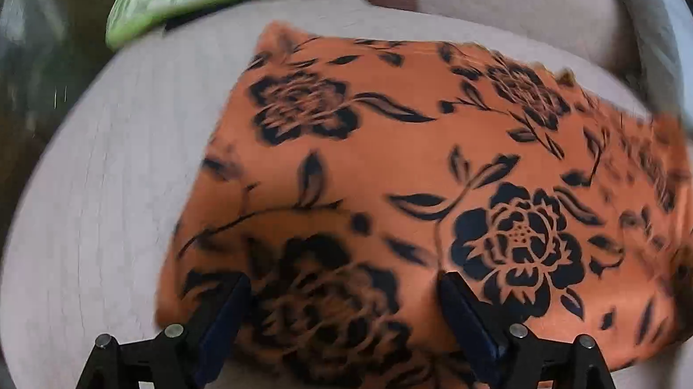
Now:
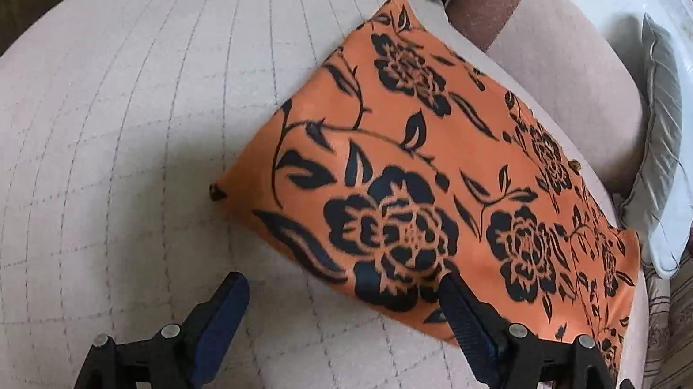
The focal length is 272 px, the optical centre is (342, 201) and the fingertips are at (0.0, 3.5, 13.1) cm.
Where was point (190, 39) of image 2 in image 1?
[122, 181]
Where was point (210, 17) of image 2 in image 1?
[136, 141]
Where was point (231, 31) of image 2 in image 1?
[150, 150]
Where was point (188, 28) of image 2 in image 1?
[121, 166]
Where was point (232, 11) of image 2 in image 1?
[149, 126]
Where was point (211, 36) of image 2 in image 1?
[138, 165]
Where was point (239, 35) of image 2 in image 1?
[158, 151]
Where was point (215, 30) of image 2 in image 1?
[141, 155]
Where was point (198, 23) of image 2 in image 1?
[127, 154]
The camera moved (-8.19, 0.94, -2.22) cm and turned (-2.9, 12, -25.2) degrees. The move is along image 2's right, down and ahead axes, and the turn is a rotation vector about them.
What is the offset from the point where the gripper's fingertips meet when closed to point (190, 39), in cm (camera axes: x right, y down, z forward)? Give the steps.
Same point in image 1: (122, 181)
Lens distortion: too large to triangulate
Estimated depth ≈ 16.0 cm
Right of the camera ≈ -11.9 cm
Down from the camera ≈ -12.6 cm
From the fingertips = (right, down, depth) - fingertips = (-11.9, -12.6, 16.0) - (0.0, 3.5, 13.1) = (-11.9, -16.1, 2.9) cm
Between the fingers? no
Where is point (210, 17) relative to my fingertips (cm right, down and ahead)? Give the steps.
Same point in image 1: (136, 141)
Lens distortion: too large to triangulate
Estimated depth ≈ 17.8 cm
Right of the camera ≈ -11.6 cm
Down from the camera ≈ -16.2 cm
From the fingertips = (right, down, depth) - fingertips = (-11.6, -16.2, 17.8) - (0.0, 3.5, 13.1) = (-11.6, -19.7, 4.7) cm
Between the fingers? no
